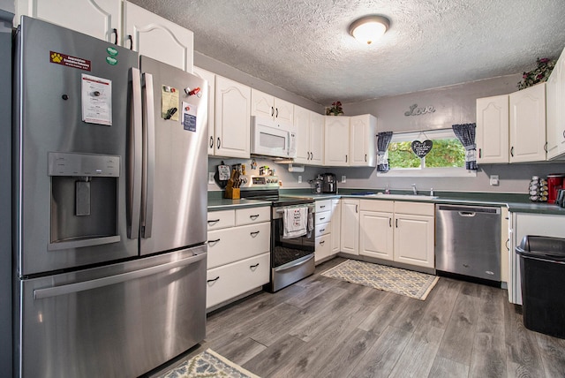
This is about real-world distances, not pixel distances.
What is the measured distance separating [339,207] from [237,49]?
2.32 meters

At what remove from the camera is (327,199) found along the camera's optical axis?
3.67 metres

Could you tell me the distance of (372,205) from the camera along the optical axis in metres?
3.66

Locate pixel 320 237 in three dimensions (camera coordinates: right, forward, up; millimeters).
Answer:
(479, 3555, -600)

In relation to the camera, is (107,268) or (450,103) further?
(450,103)

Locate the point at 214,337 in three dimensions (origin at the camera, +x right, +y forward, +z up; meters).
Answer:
(-0.48, 1.99, -1.04)

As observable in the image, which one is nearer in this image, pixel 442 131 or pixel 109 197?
pixel 109 197

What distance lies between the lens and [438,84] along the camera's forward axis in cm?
367

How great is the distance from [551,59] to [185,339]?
407 cm

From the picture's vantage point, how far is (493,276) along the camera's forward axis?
115 inches

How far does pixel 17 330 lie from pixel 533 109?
13.8 ft

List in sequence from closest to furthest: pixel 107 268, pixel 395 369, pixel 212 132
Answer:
1. pixel 107 268
2. pixel 395 369
3. pixel 212 132

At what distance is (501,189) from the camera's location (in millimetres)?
3395

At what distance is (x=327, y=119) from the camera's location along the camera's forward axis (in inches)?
168

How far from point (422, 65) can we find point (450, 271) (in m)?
2.29

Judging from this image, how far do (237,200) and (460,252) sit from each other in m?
2.48

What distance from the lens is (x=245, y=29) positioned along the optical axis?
7.97 ft

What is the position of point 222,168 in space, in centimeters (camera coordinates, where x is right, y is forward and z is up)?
(-65, 305, 22)

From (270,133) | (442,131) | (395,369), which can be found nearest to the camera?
(395,369)

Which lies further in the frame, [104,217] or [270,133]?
[270,133]

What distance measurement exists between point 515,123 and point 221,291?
3.36 metres

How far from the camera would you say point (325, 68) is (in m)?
3.23

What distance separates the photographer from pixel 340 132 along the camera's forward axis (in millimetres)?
4254
